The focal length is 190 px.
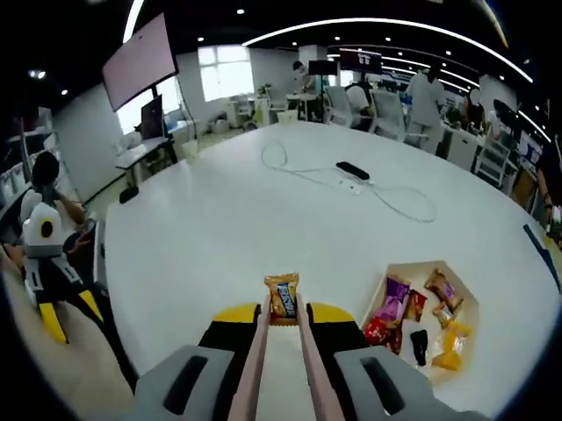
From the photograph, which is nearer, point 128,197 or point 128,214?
point 128,214

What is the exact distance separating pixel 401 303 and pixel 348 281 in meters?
0.092

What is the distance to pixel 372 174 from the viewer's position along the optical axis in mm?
498

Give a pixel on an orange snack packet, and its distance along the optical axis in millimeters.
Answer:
(282,297), 128 millimeters

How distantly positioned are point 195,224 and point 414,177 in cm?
64.2

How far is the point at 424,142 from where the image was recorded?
1249 mm

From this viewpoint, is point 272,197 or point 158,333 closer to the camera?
point 158,333

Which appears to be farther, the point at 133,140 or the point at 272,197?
the point at 133,140

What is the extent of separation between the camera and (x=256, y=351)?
0.057 meters

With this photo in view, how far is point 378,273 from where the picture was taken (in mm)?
264

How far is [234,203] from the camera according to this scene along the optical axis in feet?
1.441

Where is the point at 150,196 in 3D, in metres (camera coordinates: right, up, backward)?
(-0.470, 0.076, -0.528)

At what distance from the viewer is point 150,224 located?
40.7cm

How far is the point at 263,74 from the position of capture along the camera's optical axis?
4.322 meters

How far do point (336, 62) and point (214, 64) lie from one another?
3101 mm

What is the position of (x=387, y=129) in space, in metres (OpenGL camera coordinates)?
(0.976, 0.834, -1.417)

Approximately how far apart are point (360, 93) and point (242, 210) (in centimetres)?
197.2

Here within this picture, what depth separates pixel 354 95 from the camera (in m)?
1.568

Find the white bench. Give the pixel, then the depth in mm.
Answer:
(228, 219), 395 mm
